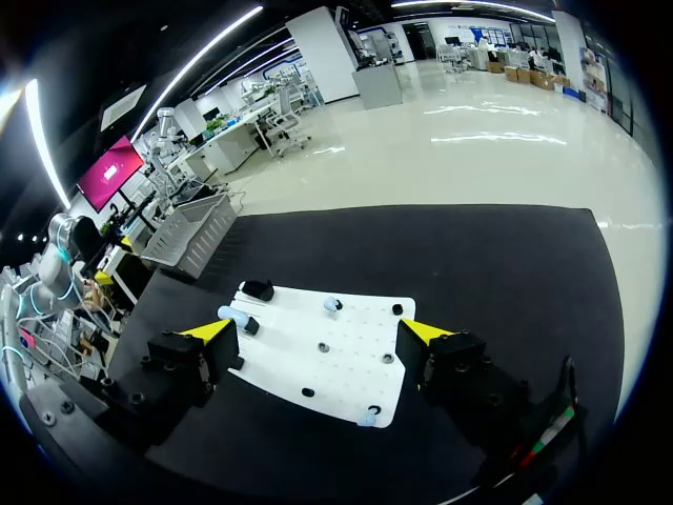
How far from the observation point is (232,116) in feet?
12.27

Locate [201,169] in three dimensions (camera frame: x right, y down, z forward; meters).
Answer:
(-2.426, -1.502, 3.745)

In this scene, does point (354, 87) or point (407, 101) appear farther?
point (354, 87)

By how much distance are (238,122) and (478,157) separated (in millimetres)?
3556

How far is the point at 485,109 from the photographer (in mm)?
2092

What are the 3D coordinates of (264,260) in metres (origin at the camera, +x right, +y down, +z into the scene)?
(-0.115, 0.028, 0.420)

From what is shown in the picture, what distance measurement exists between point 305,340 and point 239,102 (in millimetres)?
6836

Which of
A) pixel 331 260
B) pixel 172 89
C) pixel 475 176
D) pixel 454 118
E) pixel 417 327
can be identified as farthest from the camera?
pixel 172 89

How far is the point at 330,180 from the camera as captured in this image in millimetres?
2099

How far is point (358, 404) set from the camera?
19.4cm

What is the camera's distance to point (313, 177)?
2.28 m

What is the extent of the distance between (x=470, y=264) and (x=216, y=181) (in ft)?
14.21

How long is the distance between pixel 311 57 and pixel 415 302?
536.4 cm

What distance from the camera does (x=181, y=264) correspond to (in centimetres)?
42.8

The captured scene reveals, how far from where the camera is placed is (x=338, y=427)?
18.5 cm

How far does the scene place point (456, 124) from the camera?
202.9 centimetres

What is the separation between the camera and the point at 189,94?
4.24 m

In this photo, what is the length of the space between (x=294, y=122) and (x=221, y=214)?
8.977 feet

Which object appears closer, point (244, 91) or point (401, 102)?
point (401, 102)

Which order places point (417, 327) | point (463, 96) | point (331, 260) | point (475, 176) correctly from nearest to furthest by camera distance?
point (417, 327) < point (331, 260) < point (475, 176) < point (463, 96)

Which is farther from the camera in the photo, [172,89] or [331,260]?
[172,89]

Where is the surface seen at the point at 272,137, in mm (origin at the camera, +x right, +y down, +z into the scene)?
(-842, -1784, 3289)

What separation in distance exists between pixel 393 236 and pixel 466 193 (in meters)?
1.39
